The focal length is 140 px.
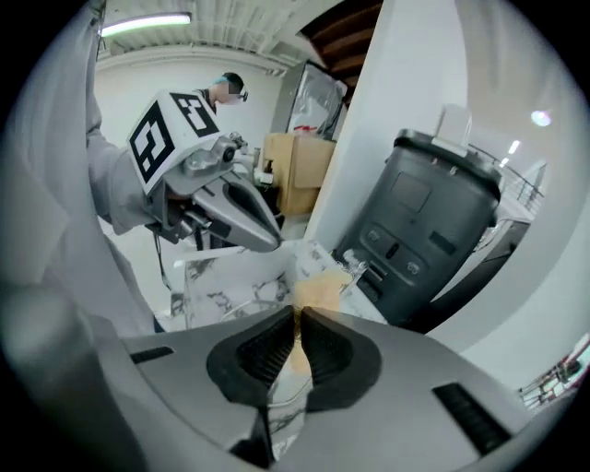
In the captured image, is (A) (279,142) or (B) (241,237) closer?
(B) (241,237)

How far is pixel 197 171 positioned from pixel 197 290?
402 mm

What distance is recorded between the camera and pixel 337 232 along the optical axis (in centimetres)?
105.1

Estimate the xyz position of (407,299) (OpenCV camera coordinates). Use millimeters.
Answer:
(514, 287, 521)

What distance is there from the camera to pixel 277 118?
4.560 ft

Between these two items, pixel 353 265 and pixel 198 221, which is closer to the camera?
pixel 198 221

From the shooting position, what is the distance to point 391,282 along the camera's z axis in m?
0.580

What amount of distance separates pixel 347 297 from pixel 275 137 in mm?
980

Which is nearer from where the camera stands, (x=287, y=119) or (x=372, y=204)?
(x=372, y=204)

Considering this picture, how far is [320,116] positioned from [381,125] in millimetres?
1030

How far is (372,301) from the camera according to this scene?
66.4 centimetres

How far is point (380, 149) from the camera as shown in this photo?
71.6 centimetres

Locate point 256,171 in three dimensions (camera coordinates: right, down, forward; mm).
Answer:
(-320, -516, 980)

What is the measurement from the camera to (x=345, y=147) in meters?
0.640

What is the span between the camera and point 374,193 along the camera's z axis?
647 mm

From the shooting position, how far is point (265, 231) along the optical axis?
147 millimetres

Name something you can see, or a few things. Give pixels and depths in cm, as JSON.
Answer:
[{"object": "sponge", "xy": [317, 293], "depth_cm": 11.3}]

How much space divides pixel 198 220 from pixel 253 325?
11.1 centimetres
